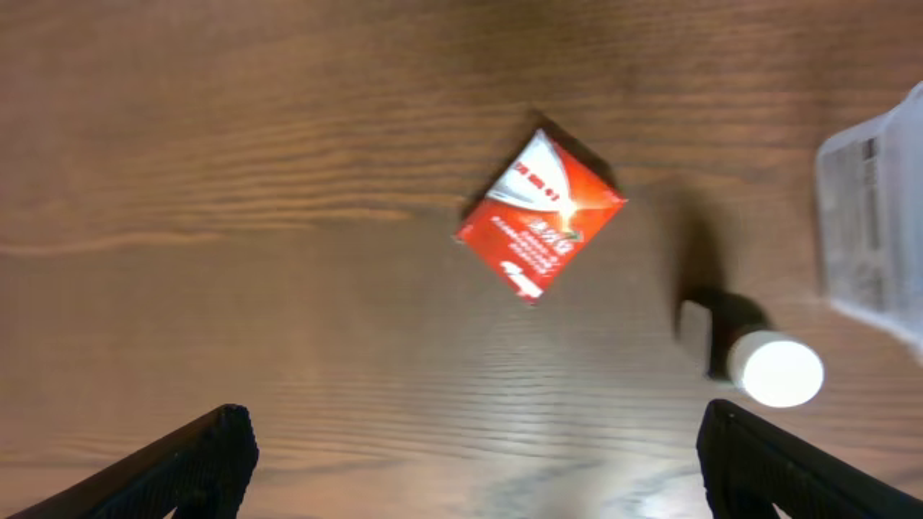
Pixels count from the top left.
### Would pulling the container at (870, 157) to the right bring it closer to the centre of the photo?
no

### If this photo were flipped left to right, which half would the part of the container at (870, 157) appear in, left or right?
left

